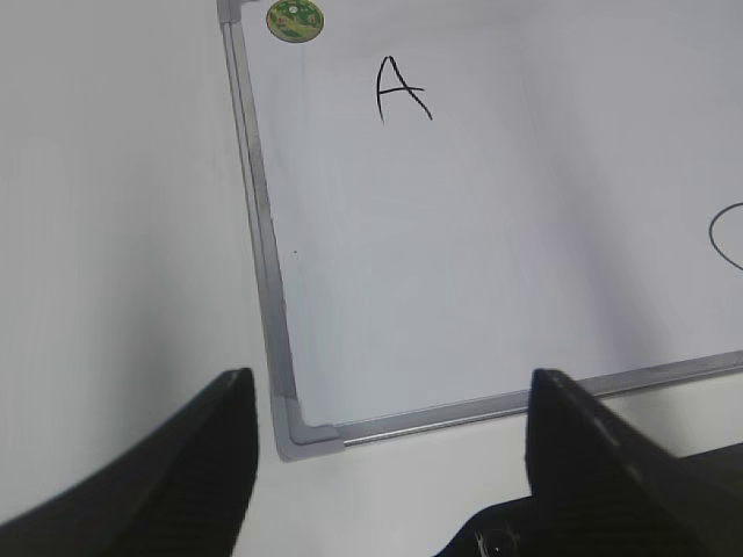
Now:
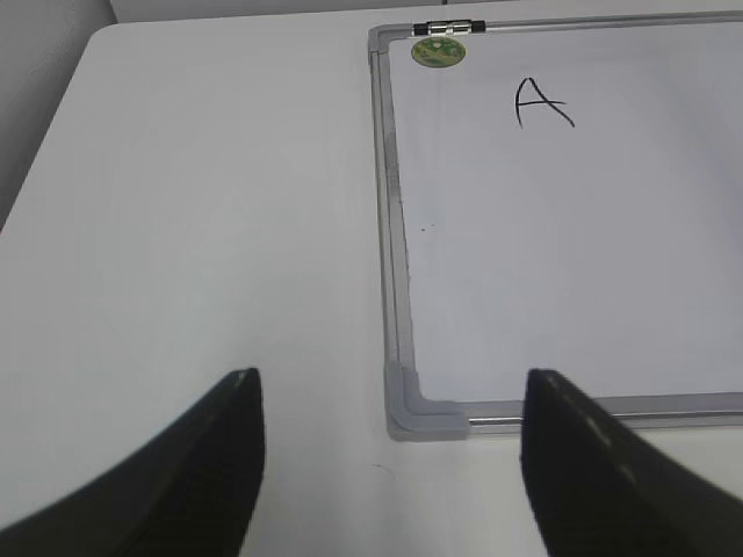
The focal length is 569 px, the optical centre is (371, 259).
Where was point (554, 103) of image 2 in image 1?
[413, 90]
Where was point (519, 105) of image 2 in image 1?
[380, 92]
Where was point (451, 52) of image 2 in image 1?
[308, 20]
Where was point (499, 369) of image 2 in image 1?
[368, 390]
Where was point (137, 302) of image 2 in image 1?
[19, 361]
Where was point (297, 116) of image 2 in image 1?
[151, 114]
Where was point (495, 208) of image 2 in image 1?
[360, 221]
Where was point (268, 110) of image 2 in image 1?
[116, 107]
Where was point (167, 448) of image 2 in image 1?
on the gripper
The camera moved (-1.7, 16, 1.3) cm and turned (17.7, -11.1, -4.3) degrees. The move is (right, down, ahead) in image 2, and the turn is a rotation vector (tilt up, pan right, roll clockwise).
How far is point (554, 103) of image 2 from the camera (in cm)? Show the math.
Match in image 1: (413, 90)
Lens distortion: small
Corrected for the turn = (413, 90) rotated by (-17.7, 11.1, 4.3) degrees = (530, 276)
Parallax in y = 276 - 103 = 173 px
Pixels from centre = 276 - 259 = 17 px
Depth = (focal length * move down - pixels from centre * move ahead) / parallax = (569 * 16 - 17 * 1.3) / 173 = (9104 - 22.1) / 173 = 9081.9 / 173 = 52.5 cm
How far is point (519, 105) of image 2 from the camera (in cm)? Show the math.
Match in image 1: (380, 92)
Lens distortion: small
Corrected for the turn = (380, 92) rotated by (-17.7, 11.1, 4.3) degrees = (496, 276)
Parallax in y = 276 - 105 = 171 px
Pixels from centre = 276 - 259 = 17 px
Depth = (focal length * move down - pixels from centre * move ahead) / parallax = (569 * 16 - 17 * 1.3) / 171 = (9104 - 22.1) / 171 = 9081.9 / 171 = 53.1 cm
